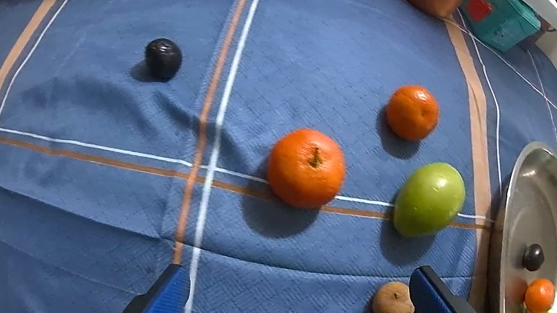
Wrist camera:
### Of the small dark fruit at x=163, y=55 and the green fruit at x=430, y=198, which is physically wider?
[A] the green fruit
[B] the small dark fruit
A

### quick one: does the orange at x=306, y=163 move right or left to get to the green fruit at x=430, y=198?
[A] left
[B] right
B

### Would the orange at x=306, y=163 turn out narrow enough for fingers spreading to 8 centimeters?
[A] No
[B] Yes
B

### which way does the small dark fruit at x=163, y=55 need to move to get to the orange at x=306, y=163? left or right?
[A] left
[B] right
B

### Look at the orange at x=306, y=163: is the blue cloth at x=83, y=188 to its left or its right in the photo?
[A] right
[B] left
B

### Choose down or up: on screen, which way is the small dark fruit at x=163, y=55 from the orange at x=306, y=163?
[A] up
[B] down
A

